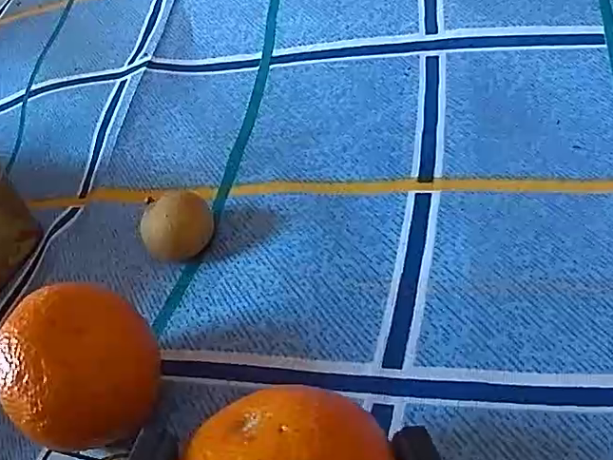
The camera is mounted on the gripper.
**Would the horizontal pixel coordinate of the centre be larger than that of the cloth at pixel (559, 302)?
[A] yes [B] no**
[B]

**To move the small brown fruit at pixel (176, 226) toward the frame edge it is already nearest, should the wrist yaw right or left?
[A] left [B] right**
[B]

